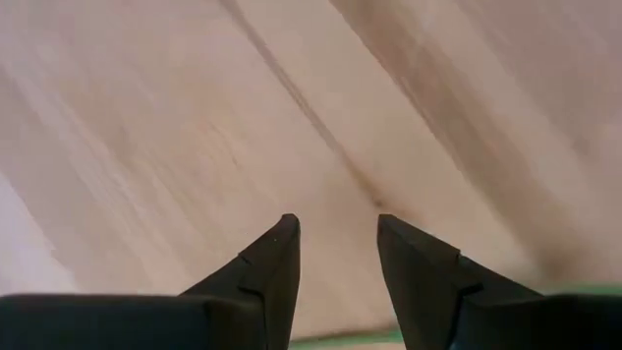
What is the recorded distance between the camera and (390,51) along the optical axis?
0.537ft

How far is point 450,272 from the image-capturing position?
0.215 ft

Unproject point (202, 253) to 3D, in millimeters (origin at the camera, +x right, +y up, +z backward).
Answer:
(-64, -46, -188)

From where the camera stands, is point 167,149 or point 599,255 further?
point 167,149

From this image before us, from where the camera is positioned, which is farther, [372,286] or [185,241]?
[185,241]

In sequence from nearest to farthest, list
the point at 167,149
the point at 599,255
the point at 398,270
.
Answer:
the point at 398,270 → the point at 599,255 → the point at 167,149

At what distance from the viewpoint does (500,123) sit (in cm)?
15.5

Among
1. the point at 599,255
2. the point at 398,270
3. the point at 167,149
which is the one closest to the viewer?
the point at 398,270

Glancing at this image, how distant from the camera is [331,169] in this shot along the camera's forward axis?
0.563 feet

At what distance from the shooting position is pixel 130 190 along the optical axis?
19.6 cm

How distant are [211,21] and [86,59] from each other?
87 millimetres

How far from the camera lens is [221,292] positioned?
2.31 inches

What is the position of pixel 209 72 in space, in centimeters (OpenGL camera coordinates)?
(-5.8, 5.9, -18.3)

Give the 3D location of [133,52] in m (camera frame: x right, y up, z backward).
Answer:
(-0.108, 0.074, -0.192)

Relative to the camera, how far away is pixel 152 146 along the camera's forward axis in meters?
0.192

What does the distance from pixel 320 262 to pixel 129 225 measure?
0.400ft

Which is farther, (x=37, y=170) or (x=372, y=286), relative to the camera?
(x=37, y=170)

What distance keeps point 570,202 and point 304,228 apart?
13.2 centimetres

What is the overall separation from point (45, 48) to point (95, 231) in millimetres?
122

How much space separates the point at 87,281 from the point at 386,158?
0.668 ft

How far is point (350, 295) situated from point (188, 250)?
0.099 metres

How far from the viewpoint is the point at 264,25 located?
0.176m

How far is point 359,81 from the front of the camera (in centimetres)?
16.7
